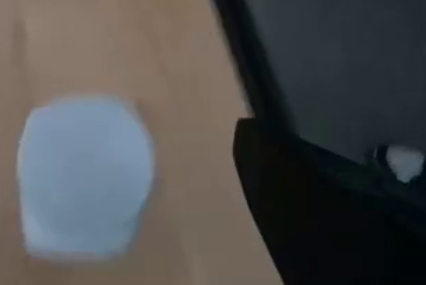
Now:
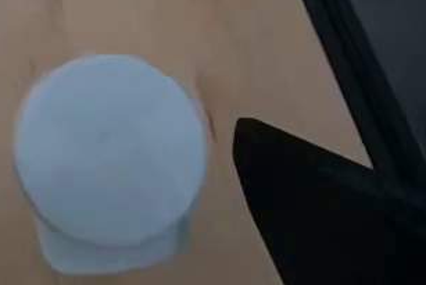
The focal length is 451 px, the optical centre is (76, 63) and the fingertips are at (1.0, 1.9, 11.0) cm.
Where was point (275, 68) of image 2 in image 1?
[201, 100]
